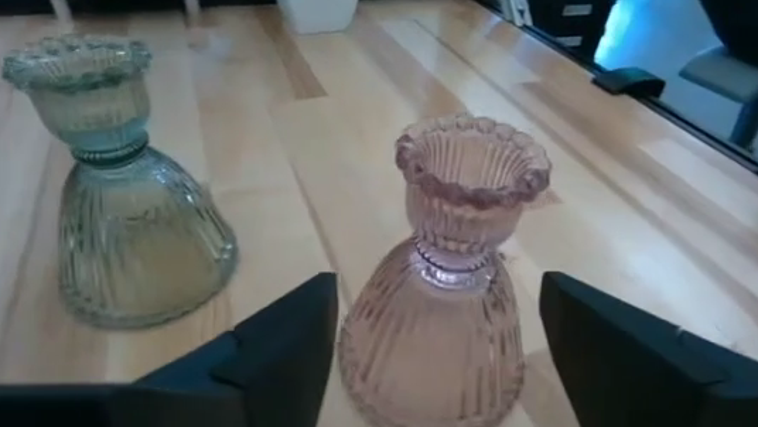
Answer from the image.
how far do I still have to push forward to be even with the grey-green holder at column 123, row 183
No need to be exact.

6 cm in the pointing direction.

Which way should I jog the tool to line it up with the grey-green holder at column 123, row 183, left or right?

From what I can see, left.

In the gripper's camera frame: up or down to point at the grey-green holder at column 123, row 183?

The answer is up.

